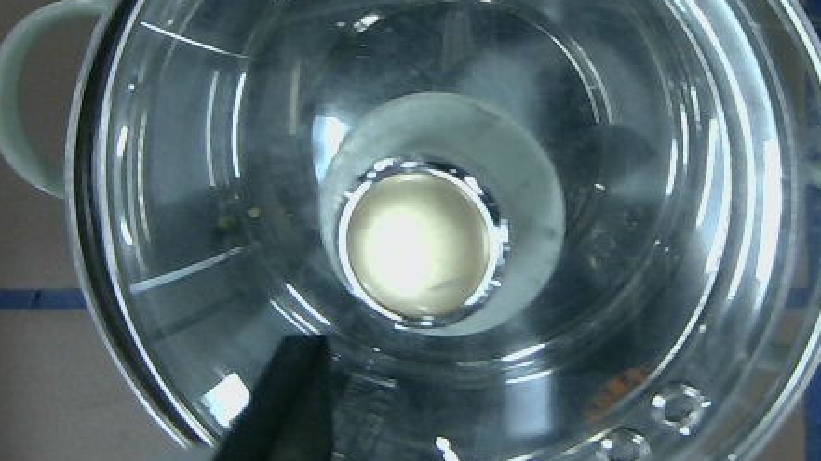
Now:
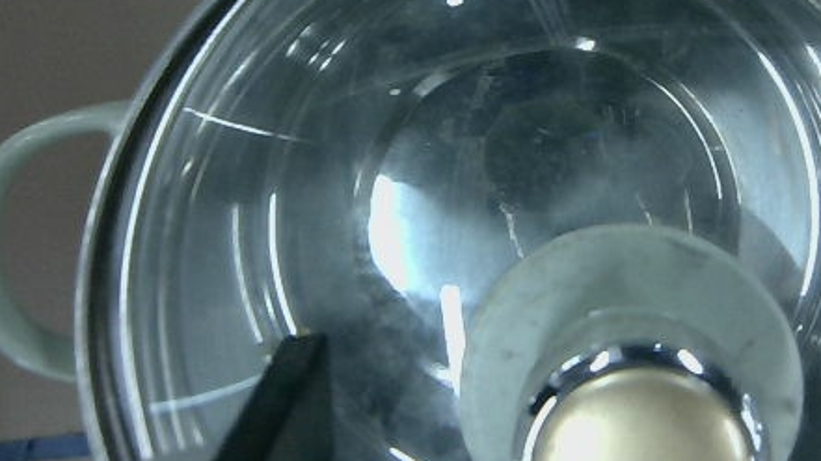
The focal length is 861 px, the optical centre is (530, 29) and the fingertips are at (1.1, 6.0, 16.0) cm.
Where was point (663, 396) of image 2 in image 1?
[448, 197]
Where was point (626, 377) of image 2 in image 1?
[425, 180]
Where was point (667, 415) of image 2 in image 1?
[449, 211]
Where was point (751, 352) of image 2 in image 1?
[525, 191]
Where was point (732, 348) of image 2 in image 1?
[511, 186]
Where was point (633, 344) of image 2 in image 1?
[435, 162]
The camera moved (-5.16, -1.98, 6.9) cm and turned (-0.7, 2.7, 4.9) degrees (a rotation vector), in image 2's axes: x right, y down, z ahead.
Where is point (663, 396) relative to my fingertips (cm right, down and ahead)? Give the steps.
In image 1: (448, 197)
Lens distortion: small
Without the rotation = (448, 197) rotated by (0.7, -2.7, -4.9) degrees = (421, 195)
Parallax in x = 421 - 663 = -242 px
Pixels from centre = 421 - 530 = -109 px
Depth = (focal length × move right - pixels from centre × move ahead) / parallax = (861 × (-5.16) - (-109) × 6.9) / (-242) = (-4442.76 - (-752.1)) / (-242) = -3690.66 / (-242) = 15.3 cm
Right of the camera = (x - centre x) × depth / focal length = (663 - 530) × 15.3 / 861 = 2.4 cm
Down from the camera = (y - centre y) × depth / focal length = (396 - 29) × 15.3 / 861 = 6.5 cm
Offset = (right, down, depth) - fingertips = (2.4, 6.5, 15.3) - (1.1, 6.0, 16.0) = (1.3, 0.5, -0.7) cm
Between the fingers? yes
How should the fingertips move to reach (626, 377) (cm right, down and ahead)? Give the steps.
In image 1: (425, 180)
Lens distortion: small
Without the rotation = (425, 180) rotated by (0.7, -2.7, -4.9) degrees = (397, 180)
Parallax in x = 397 - 626 = -229 px
Pixels from centre = 397 - 530 = -133 px
Depth = (focal length × move right - pixels from centre × move ahead) / parallax = (861 × (-5.16) - (-133) × 6.9) / (-229) = (-4442.76 - (-917.7)) / (-229) = -3525.06 / (-229) = 15.4 cm
Right of the camera = (x - centre x) × depth / focal length = (626 - 530) × 15.4 / 861 = 1.7 cm
Down from the camera = (y - centre y) × depth / focal length = (377 - 29) × 15.4 / 861 = 6.2 cm
Offset = (right, down, depth) - fingertips = (1.7, 6.2, 15.4) - (1.1, 6.0, 16.0) = (0.6, 0.2, -0.6) cm
Between the fingers? yes
